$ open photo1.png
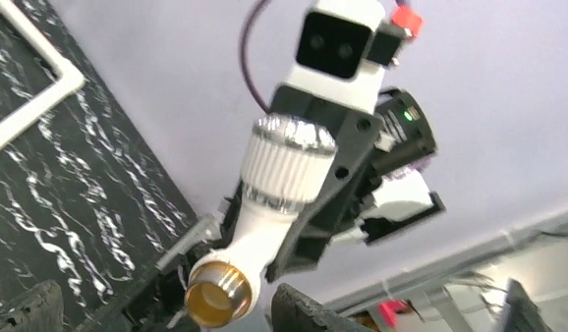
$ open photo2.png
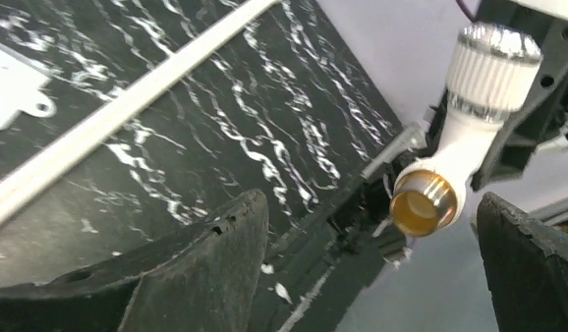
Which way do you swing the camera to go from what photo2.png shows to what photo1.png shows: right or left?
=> Right
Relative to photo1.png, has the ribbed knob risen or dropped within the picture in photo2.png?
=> Risen
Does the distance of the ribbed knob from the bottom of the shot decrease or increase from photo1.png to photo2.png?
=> Increase
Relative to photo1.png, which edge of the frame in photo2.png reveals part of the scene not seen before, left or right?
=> Left
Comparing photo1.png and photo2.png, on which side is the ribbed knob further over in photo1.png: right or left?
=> Left
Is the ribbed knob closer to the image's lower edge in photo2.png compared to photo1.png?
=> No
